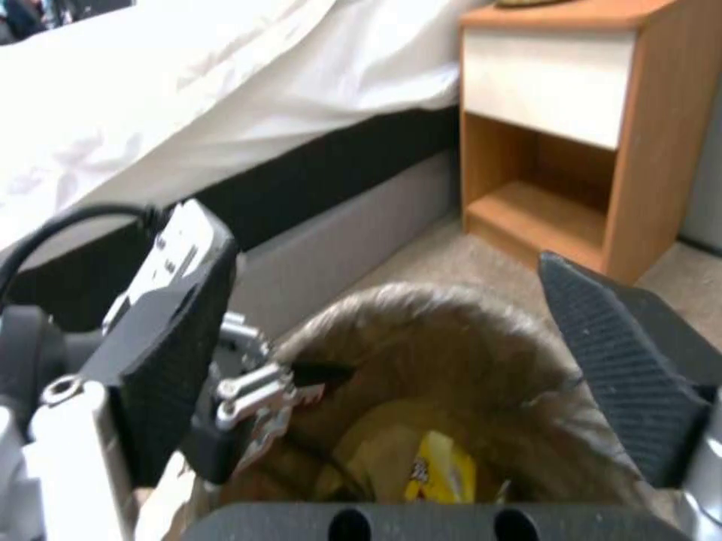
Q1. Determine whether pixel (356, 116) is positioned at a distance of less than 200 cm from the camera. Return a boolean.
A1. true

Q2. Which is the far one, pixel (439, 174) or pixel (553, 60)?
A2. pixel (439, 174)

Q3. the depth at pixel (202, 22), in cm? Number only.
A3. 61.8

Q4. Estimate, in the real 3D scene, the distance from pixel (202, 22) to pixel (439, 174). I need it in cm. Number only.
A4. 68.8

Q5. Need to know the nearer one: pixel (322, 108) or pixel (144, 22).
A5. pixel (144, 22)

